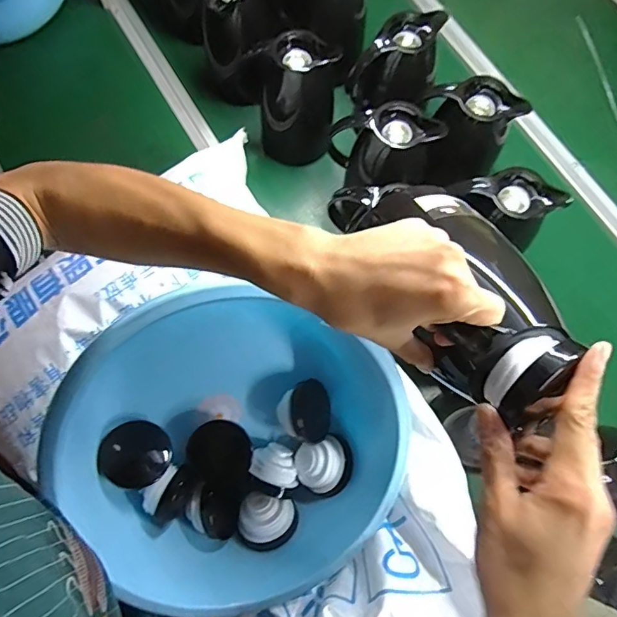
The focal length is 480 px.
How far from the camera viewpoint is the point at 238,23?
0.792 meters

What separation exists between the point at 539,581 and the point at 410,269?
18.4cm

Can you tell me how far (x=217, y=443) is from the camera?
1.887 ft

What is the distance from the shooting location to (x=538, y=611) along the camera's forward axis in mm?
254

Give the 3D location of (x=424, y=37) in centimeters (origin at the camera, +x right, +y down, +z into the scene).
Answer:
(17.8, -41.6, 74.8)

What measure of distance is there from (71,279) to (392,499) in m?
0.453

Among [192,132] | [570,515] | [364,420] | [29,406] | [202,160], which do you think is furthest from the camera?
[192,132]

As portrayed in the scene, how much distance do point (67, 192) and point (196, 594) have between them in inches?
17.40

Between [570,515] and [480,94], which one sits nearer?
[570,515]

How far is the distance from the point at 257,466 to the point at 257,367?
0.393 ft

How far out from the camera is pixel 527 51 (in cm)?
100.4

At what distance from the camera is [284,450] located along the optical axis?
0.602 meters

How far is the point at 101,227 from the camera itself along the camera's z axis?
0.325 m

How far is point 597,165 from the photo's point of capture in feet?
2.958

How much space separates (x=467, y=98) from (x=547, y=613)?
67.2cm

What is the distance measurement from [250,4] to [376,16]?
0.227 m

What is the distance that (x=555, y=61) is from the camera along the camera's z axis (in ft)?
3.261

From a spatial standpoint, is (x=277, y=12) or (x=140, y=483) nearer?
(x=140, y=483)

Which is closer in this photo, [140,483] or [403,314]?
[403,314]

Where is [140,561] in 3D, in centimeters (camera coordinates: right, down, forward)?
(-18.2, 27.4, 50.4)

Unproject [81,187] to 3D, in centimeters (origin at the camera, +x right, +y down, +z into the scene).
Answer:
(-15.4, -8.2, 32.0)

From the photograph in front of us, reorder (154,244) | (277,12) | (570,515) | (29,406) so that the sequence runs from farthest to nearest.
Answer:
(277,12)
(29,406)
(154,244)
(570,515)

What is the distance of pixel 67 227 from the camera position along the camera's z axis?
33.1 cm
